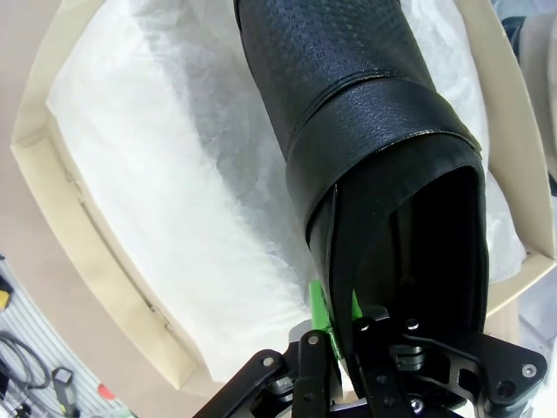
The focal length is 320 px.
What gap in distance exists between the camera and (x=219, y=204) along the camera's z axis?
7.01 inches

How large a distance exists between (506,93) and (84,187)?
395mm

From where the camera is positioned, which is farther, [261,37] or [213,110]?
[213,110]

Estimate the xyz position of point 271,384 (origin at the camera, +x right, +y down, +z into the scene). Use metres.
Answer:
(-0.004, 0.056, 0.094)

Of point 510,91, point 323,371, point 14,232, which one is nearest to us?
point 323,371

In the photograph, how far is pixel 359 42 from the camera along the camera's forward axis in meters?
0.10

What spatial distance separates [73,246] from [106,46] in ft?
0.66

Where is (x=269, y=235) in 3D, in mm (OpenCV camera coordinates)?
(-7, 12, 183)

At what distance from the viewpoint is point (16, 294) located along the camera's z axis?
1.626ft

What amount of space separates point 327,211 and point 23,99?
28.8cm

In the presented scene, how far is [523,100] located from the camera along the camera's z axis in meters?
0.17

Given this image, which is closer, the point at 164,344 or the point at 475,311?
the point at 475,311

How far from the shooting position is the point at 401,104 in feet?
0.28

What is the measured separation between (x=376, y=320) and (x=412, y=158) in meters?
0.06

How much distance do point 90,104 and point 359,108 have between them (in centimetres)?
20.7

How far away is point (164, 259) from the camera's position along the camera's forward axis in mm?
247

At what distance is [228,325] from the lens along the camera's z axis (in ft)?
0.83

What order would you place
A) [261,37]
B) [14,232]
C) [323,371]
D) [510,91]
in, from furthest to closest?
[14,232] → [510,91] → [261,37] → [323,371]

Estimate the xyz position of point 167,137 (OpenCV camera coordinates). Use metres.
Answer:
(-0.067, -0.045, 0.172)

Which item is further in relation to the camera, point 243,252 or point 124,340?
point 124,340

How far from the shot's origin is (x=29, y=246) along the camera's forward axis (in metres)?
0.32

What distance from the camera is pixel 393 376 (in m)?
0.08

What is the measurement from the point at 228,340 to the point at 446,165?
0.811 feet
